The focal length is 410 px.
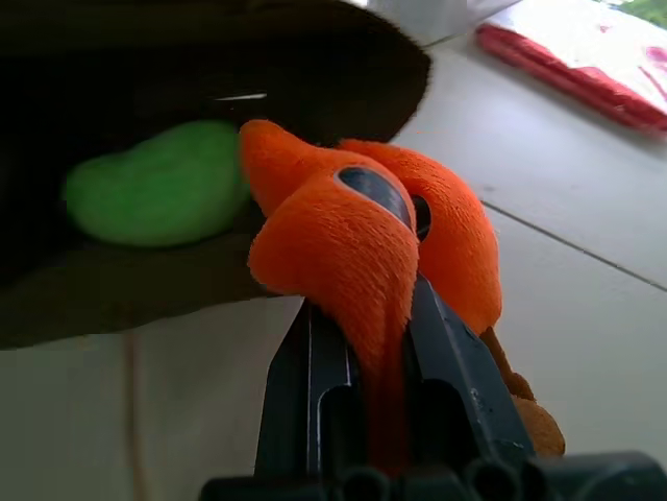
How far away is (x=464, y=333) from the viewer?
0.217 feet

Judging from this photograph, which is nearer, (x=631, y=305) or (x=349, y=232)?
(x=349, y=232)

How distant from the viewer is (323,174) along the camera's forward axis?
0.089 meters

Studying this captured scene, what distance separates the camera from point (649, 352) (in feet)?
0.786

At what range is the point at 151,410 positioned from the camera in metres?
0.176

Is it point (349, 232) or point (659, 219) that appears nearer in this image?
point (349, 232)

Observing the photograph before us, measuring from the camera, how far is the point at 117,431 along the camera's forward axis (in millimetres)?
170

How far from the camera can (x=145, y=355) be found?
0.609ft

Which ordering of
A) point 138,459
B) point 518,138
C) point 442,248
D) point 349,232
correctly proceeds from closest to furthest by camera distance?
point 349,232, point 442,248, point 138,459, point 518,138

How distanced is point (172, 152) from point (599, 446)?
0.250 metres

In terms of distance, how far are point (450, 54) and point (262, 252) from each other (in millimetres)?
407

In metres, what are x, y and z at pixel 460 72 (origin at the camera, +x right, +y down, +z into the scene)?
(0.127, -0.170, 0.390)

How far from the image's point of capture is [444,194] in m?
0.112

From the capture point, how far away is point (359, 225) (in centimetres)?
7.1

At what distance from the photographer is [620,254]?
0.281 meters

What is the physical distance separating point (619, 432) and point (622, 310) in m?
0.081

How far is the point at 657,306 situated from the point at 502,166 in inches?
5.43

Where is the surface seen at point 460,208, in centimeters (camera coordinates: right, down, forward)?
(3.6, -1.1, 11.2)

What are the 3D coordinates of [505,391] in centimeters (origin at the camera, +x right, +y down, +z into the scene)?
(2.6, 2.1, 6.0)

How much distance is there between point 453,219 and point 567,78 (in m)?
0.363

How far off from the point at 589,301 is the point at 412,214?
216 millimetres

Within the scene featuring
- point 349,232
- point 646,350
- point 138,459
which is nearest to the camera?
point 349,232

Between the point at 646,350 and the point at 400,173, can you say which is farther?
the point at 646,350
